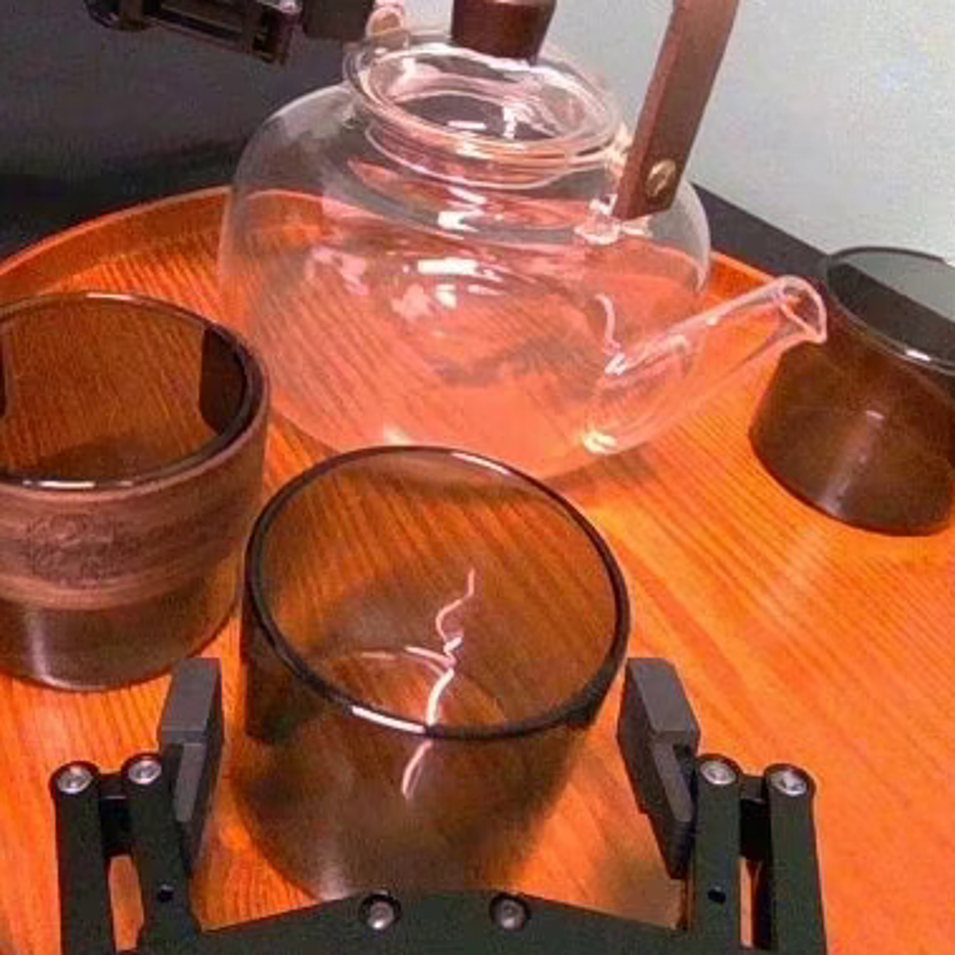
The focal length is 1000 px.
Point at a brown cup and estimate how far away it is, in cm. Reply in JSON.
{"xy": [84, 424], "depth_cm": 24.1}
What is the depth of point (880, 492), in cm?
27.9
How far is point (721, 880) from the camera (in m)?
0.141
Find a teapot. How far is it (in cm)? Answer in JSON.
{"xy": [464, 260], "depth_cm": 24.1}
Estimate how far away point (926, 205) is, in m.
0.416
